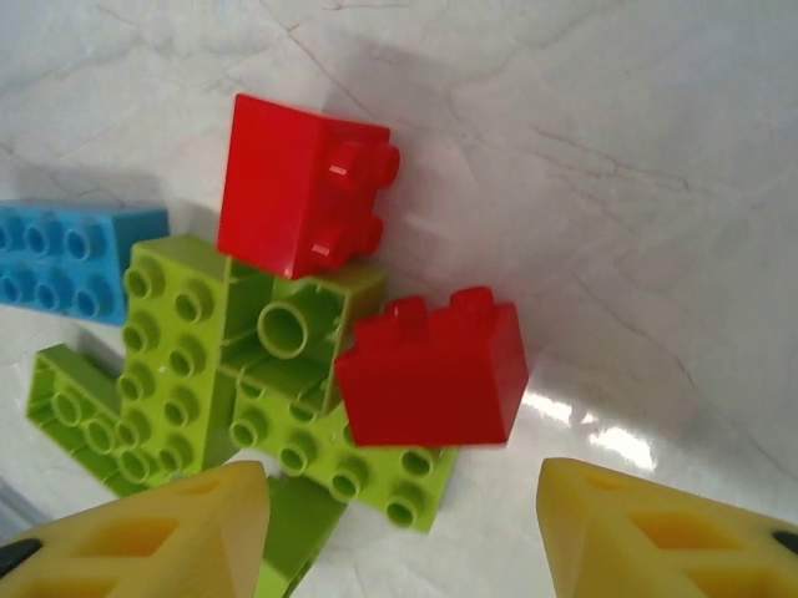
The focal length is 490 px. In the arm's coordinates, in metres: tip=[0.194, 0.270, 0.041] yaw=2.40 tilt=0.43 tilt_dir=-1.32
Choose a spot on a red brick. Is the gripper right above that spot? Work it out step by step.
Red brick: at (430, 375)
Going straight down, the gripper lands at: (449, 408)
Offset right in the picture ≈ 0.004 m
Offset up in the picture ≈ 0.022 m
Picture right, in the arm's axes = (cos(yaw), sin(yaw)) = (cos(2.40), sin(2.40)) = (-0.737, 0.675)
Picture up, in the arm's axes = (-sin(yaw), cos(yaw)) = (-0.675, -0.737)
Move = offset right × picture right + offset up × picture up = 0.004 × (-0.737, 0.675) + 0.022 × (-0.675, -0.737) = (-0.018, -0.014) m
New position = tip + move = (0.194, 0.270) + (-0.018, -0.014) = (0.176, 0.256) m
Distance to move = √((-0.018)² + (-0.014)²) = 0.023 m
Lined up (within 0.02 m)? 0.023 ≥ 0.02, so no
